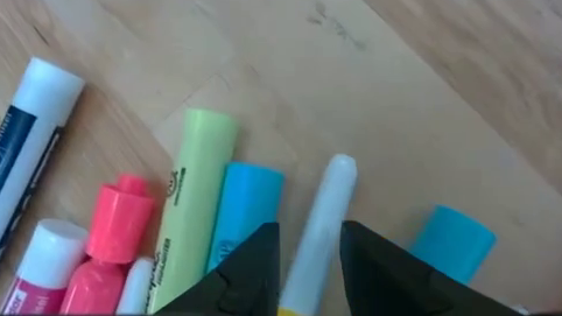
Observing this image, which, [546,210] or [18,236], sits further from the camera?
[18,236]

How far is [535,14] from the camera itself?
0.408ft

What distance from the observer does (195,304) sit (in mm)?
60

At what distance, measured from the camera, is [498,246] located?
117 mm

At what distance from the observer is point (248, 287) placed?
0.217ft

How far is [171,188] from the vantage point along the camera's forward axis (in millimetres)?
119

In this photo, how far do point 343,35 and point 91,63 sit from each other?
0.10 m

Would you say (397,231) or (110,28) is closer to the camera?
(397,231)

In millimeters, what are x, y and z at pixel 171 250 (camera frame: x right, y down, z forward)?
(-34, 28, 115)

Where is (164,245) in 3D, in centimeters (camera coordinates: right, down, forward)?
(-3.6, 2.7, 11.6)

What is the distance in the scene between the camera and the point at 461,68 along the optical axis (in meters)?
0.13

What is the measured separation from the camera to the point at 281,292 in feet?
0.39

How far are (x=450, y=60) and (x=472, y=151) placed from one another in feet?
0.10

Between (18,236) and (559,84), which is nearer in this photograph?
(559,84)

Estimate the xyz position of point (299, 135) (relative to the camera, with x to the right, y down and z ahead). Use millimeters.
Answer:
(6, -7, 131)

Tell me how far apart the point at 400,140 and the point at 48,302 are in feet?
0.42

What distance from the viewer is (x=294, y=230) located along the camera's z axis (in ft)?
0.41

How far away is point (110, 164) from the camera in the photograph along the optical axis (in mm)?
140

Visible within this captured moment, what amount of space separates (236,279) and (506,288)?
0.303 feet

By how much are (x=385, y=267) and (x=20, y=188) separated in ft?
0.41

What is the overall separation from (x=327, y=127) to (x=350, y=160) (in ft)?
0.05
